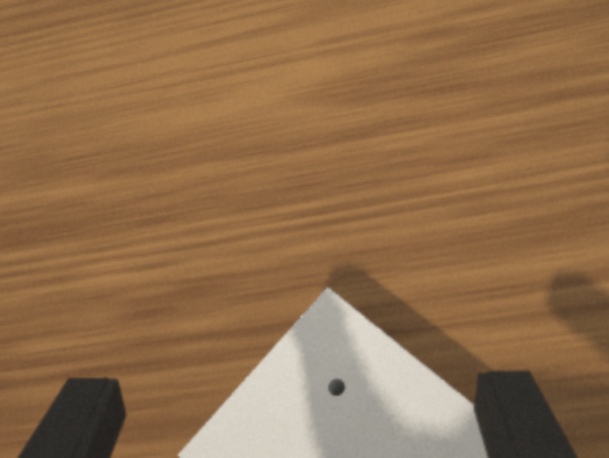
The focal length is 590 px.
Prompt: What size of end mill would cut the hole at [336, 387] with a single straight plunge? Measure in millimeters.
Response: 5

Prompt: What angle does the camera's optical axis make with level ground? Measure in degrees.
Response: 59

